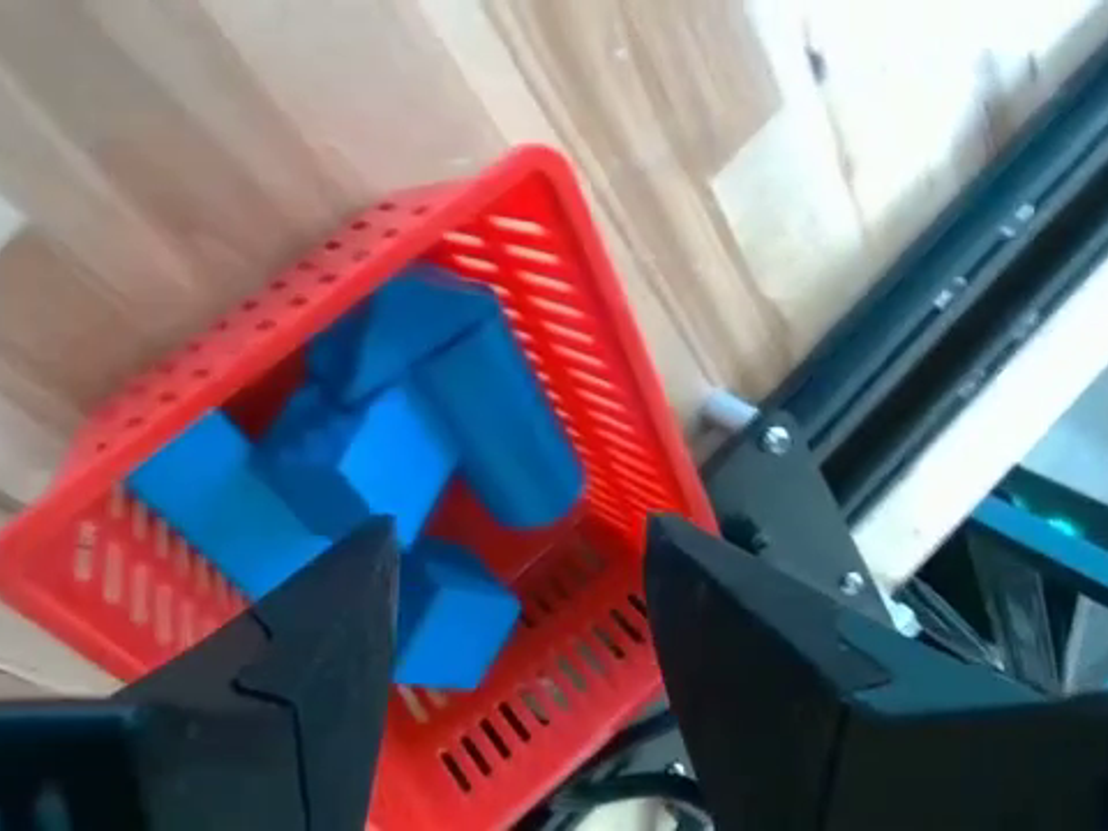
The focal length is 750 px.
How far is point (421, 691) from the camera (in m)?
0.224
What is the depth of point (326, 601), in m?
0.078
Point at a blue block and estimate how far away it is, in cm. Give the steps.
Location: (455, 603)
Edges: (452, 686), (463, 550)
Apparent size = sqrt((463 - 452)**2 + (686 - 550)**2) = 136 px
True size ~ 3.7 cm
Distance = focal length * true size / apparent size = 750 * 3.7 / 136 = 20.4 cm
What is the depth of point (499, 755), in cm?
21.0
